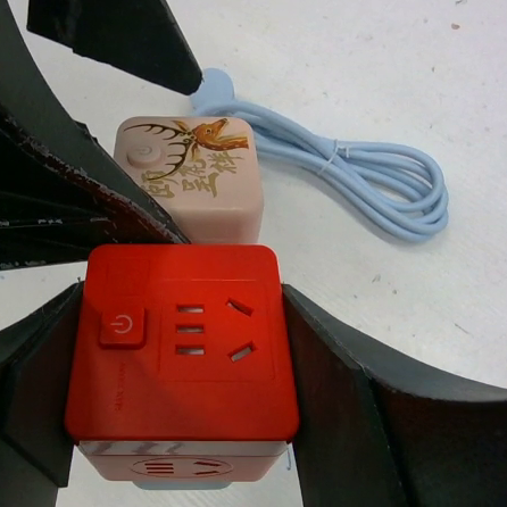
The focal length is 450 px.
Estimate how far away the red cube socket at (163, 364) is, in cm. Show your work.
Real size ≈ 5.7 cm
Endpoints: (73, 364), (290, 364)
Size in pixels = 290 - 73 = 217 px
Distance from the camera = focal length × real size / size in pixels = 450 × 5.7 / 217 = 11.8 cm
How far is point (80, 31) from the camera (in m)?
0.184
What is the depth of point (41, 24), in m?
0.184
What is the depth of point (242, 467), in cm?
12.9
